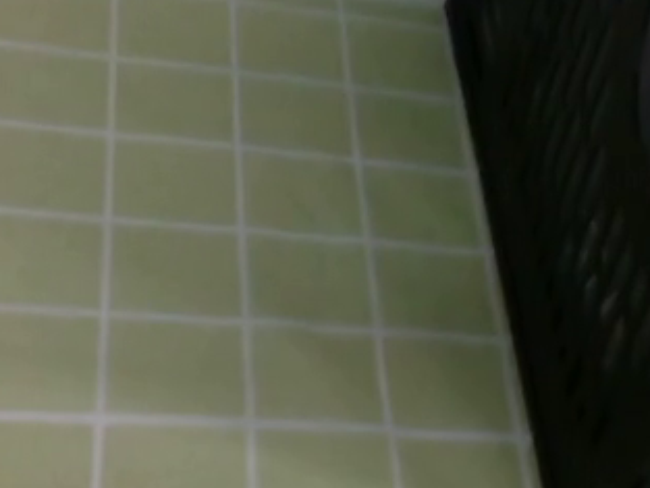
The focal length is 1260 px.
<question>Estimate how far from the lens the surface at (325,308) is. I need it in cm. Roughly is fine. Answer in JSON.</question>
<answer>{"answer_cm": 47}</answer>
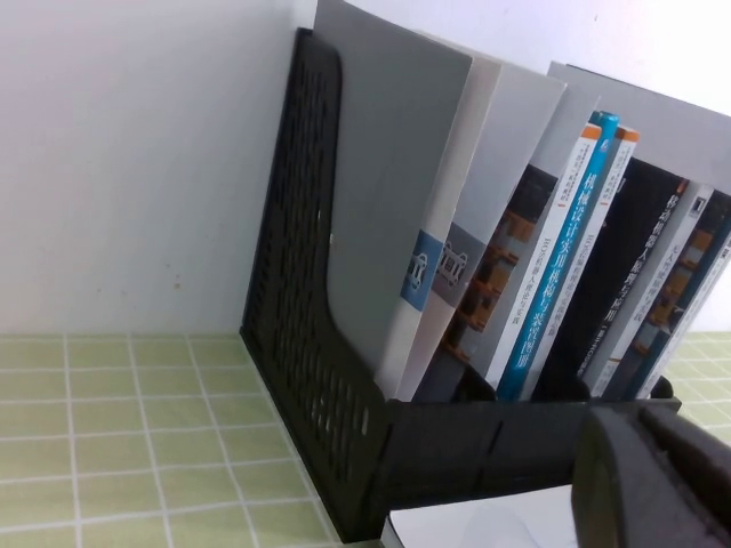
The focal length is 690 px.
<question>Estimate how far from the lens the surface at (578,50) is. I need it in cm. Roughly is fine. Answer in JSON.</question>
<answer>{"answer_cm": 66}</answer>
